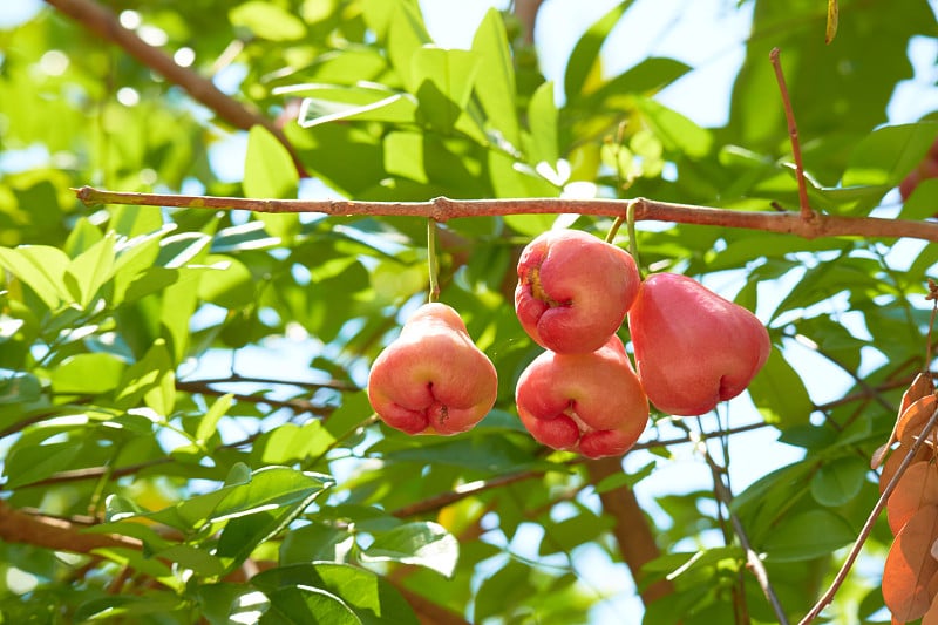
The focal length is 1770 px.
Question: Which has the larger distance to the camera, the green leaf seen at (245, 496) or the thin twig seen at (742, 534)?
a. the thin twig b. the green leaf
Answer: a.

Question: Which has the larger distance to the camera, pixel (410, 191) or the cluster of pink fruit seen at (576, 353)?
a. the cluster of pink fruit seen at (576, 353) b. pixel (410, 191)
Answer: b.

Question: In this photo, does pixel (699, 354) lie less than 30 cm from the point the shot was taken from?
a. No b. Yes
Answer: a.

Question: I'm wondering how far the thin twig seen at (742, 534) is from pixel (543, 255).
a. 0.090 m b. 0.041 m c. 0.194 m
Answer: c.

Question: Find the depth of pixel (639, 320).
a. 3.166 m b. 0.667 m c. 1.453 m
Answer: b.

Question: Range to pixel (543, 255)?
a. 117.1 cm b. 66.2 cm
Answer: b.

